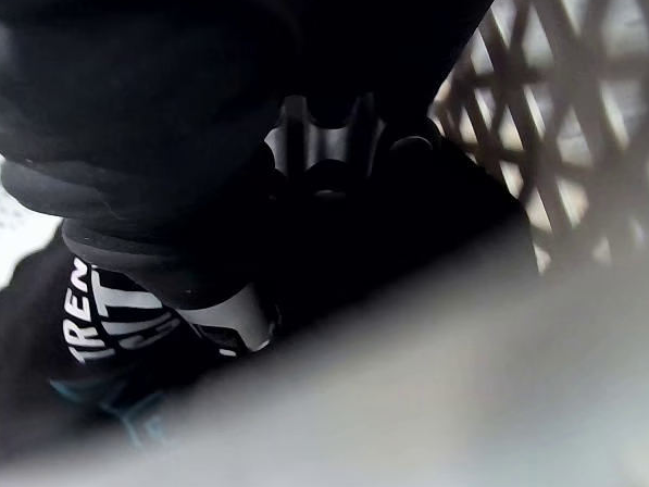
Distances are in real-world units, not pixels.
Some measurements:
### distance from pixel <440, 292> to pixel <153, 173>? Tell me briefly.
Pixel <440, 292> and pixel <153, 173> are 3.1 inches apart.

### Guess how far pixel <441, 411> is from the lens. Tell me briefly.
The range from the camera to pixel <441, 411> is 3.4 inches.

### Measure the straight-line distance from pixel <502, 289> to pixel <473, 248>. Tell me briefly.
The distance of pixel <502, 289> from pixel <473, 248> is about 0.6 inches.

### Distance of pixel <502, 289> from camera < 3 inches? (Y/N)
N

### farther from camera: pixel <314, 459> than pixel <153, 173>? (Y/N)
Y

### What's the depth of pixel <440, 292> in this frame? Tell me briefly.
Pixel <440, 292> sits 3.7 inches from the camera.

### Checking: how far is pixel <473, 248> from my camera right now? Tell me briefly.
Pixel <473, 248> is at a depth of 3.9 inches.

### From where this photo was taken, how far away is pixel <112, 428>? Answer in a sentence.
From the viewpoint of this photo, pixel <112, 428> is 3.3 inches away.

